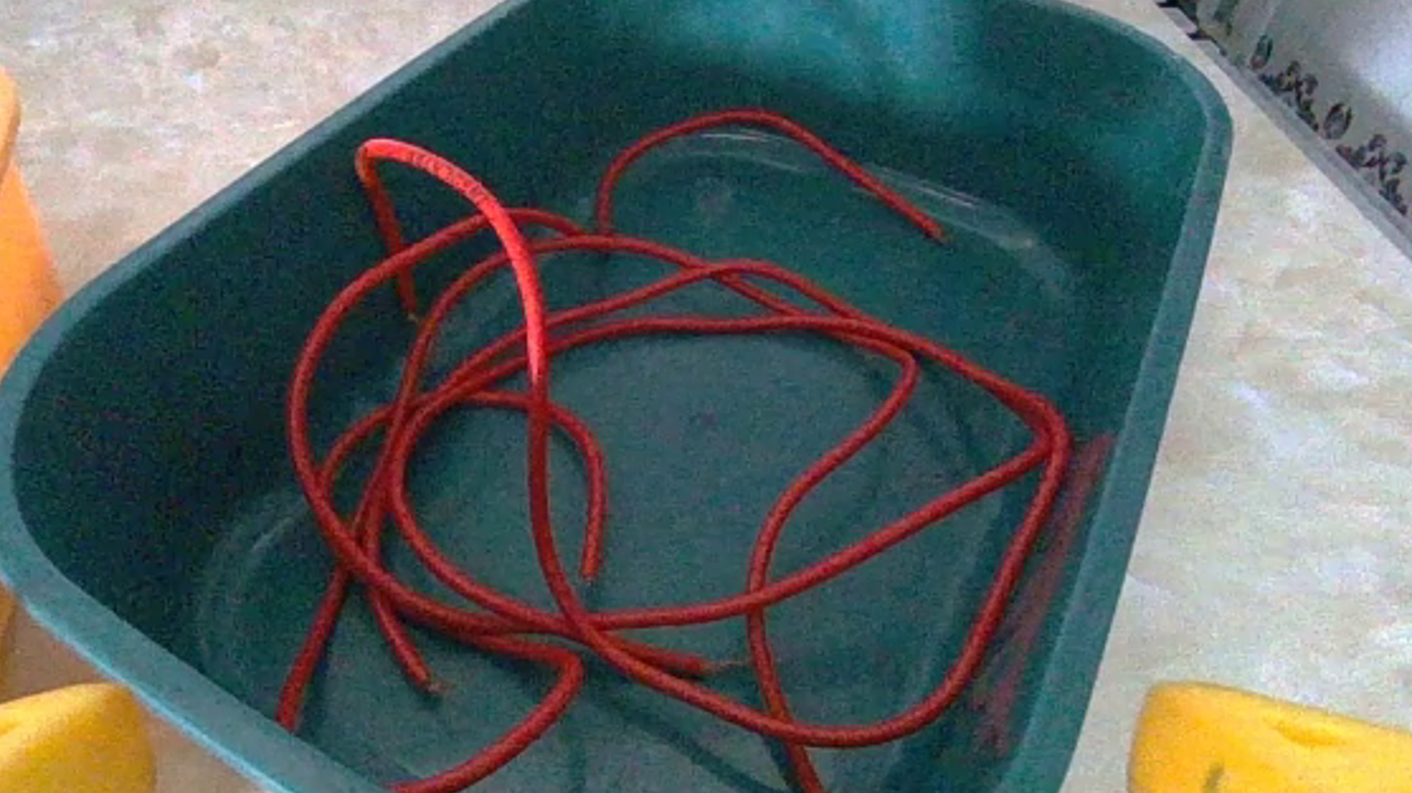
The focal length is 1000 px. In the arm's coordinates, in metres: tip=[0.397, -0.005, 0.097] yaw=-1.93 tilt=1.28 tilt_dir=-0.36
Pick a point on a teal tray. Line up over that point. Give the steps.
Teal tray: at (140, 513)
Where the gripper would land: below the image
Gap right in the image ≈ -0.088 m
Gap up in the image ≈ 0.066 m
Image right, in the arm's axes = (cos(yaw), sin(yaw)) = (cos(-1.93), sin(-1.93)) = (-0.352, -0.936)
Image up, in the arm's axes = (-sin(yaw), cos(yaw)) = (0.936, -0.352)
Move = gap right × image right + gap up × image up = -0.088 × (-0.352, -0.936) + 0.066 × (0.936, -0.352) = (0.093, 0.059) m
Goal = tip + move = (0.397, -0.005) + (0.093, 0.059) = (0.490, 0.054) m
Length of the move = √(0.093² + 0.059²) = 0.110 m
Lined up before the move (within 0.02 m)? 0.110 ≥ 0.02, so no
